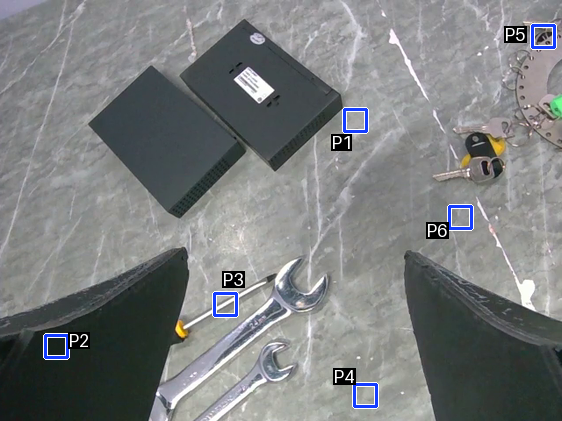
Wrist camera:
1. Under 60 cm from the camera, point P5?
Yep.
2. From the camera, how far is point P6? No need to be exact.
33 cm.
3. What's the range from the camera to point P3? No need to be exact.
36 cm.
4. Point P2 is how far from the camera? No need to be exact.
8 cm.
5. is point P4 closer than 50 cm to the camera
Yep.
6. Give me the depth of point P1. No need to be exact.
39 cm.
